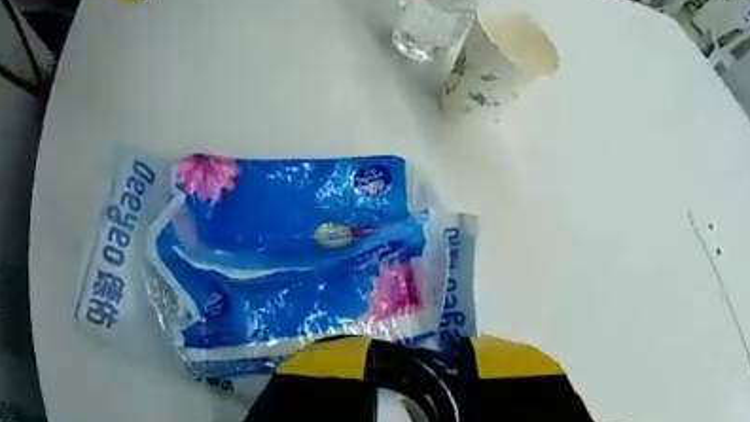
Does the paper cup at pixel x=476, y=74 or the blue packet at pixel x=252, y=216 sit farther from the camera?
the paper cup
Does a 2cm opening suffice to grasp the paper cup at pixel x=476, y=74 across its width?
nope
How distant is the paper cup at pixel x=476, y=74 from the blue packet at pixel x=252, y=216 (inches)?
around 7in
